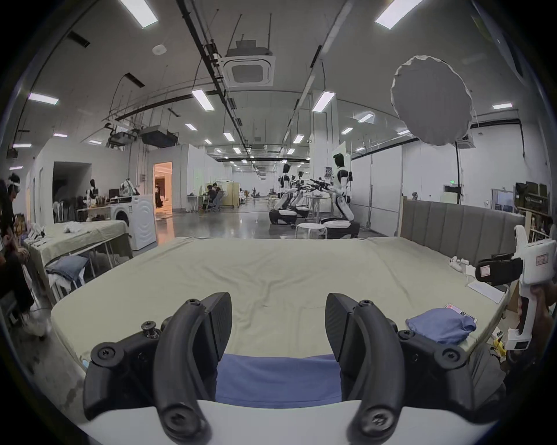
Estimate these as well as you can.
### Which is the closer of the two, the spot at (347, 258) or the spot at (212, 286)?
The spot at (212, 286)

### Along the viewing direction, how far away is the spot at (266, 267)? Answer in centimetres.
About 73.7cm

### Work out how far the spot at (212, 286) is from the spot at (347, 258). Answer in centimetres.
About 69.3cm

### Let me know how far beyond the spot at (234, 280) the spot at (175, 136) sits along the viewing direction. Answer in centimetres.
About 524.5cm

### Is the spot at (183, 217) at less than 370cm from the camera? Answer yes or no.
No

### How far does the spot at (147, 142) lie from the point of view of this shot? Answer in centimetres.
About 488.5cm

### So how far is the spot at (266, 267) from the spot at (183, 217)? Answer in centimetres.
About 585.5cm

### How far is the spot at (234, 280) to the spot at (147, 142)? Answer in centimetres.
About 773.1cm

